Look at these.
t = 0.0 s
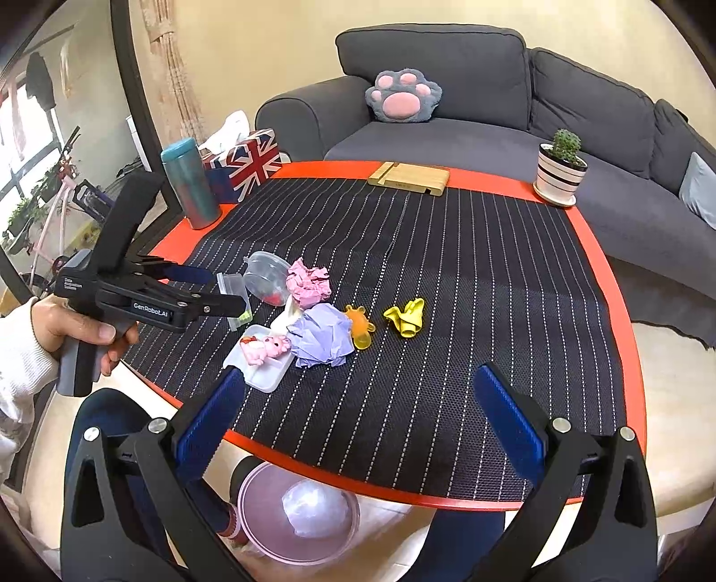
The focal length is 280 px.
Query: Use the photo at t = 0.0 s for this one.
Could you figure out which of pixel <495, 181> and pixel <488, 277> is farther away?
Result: pixel <495, 181>
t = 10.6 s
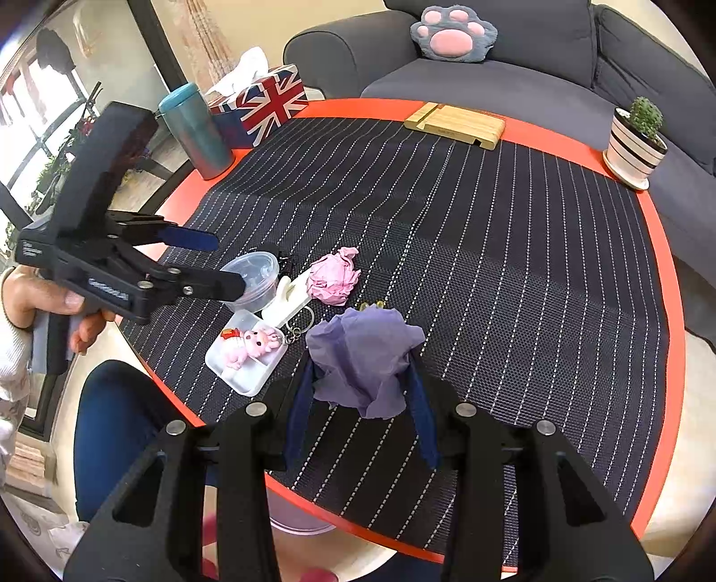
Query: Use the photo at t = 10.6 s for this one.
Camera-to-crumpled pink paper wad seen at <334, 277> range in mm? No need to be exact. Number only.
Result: 189
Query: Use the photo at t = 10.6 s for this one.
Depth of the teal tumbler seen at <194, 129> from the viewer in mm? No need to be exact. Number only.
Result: 293
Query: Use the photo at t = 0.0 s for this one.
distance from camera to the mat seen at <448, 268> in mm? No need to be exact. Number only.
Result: 295
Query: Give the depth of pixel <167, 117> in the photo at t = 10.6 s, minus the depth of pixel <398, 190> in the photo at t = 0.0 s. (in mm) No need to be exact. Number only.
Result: -165
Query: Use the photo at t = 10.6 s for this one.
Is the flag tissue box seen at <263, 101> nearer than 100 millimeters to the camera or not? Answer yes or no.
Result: No
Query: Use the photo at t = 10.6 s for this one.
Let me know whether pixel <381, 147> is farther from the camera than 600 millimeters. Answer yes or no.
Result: No
